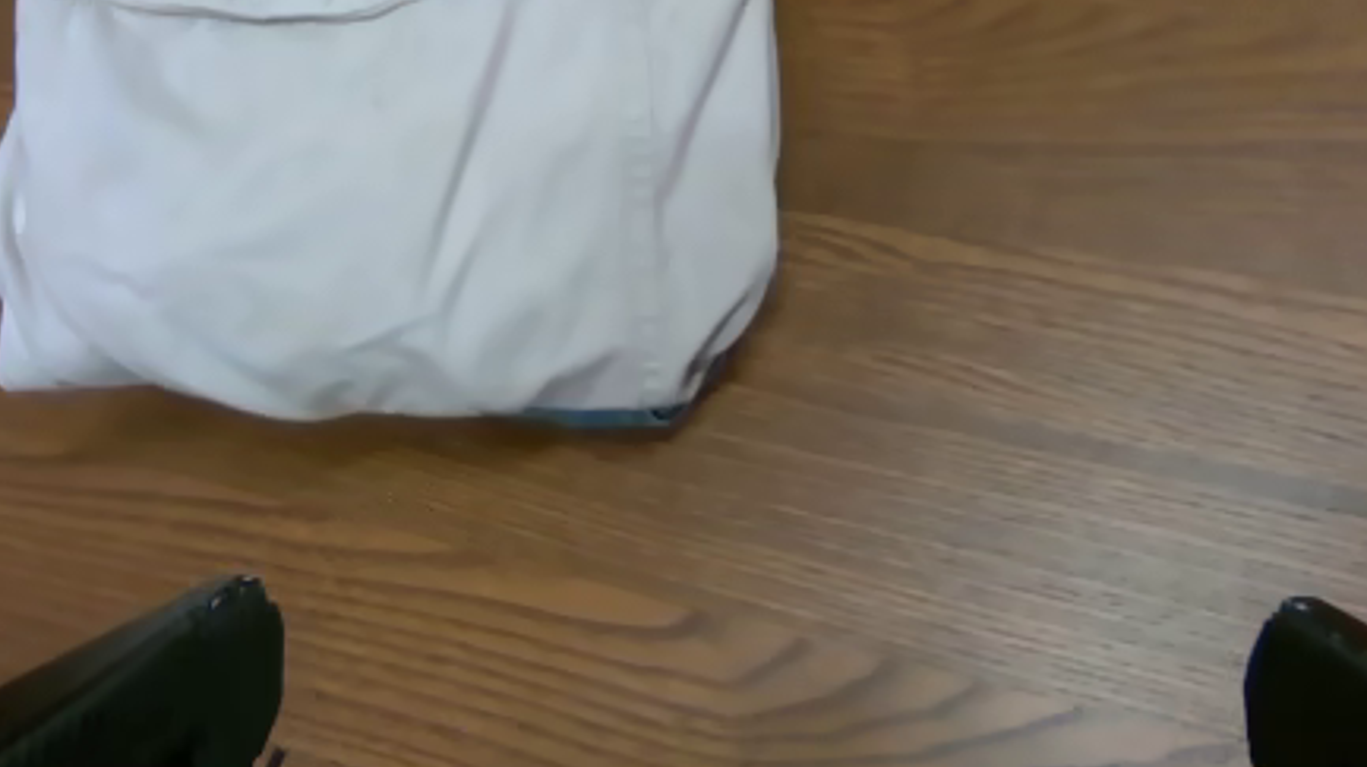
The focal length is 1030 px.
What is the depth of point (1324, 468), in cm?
35.4
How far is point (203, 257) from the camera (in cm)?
31.2
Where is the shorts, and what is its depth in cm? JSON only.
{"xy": [380, 175], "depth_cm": 32.0}
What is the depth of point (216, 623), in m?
0.09
